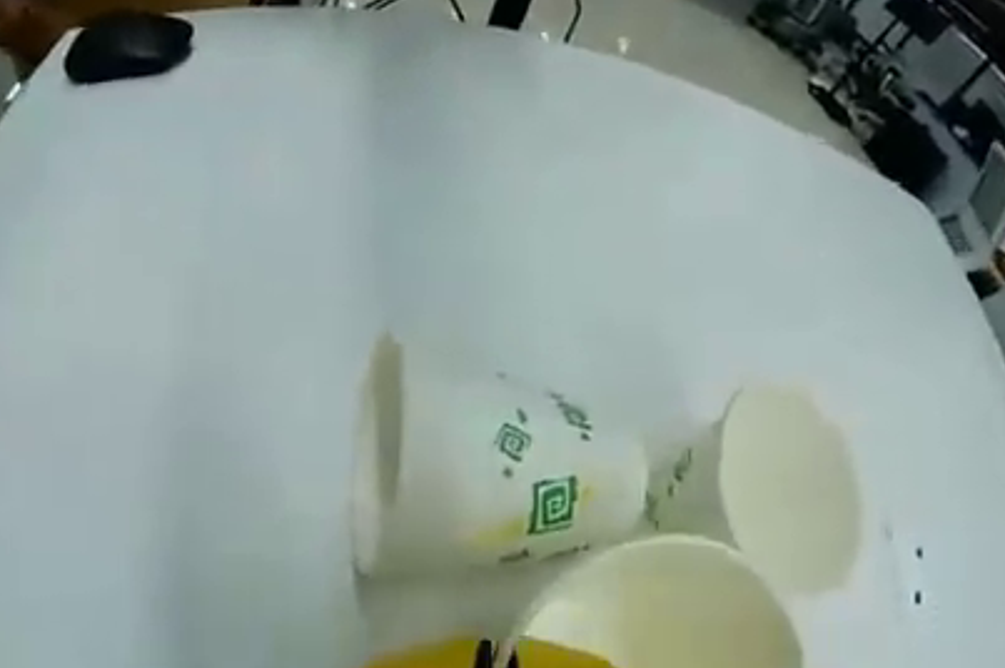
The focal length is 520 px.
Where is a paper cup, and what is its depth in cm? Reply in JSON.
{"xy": [480, 472], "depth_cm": 13.5}
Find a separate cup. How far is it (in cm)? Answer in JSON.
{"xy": [674, 614], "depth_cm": 13.2}
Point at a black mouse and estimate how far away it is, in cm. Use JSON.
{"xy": [125, 43], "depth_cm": 22.4}
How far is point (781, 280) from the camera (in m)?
0.340
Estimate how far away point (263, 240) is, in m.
0.217
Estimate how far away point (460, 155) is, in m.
0.282
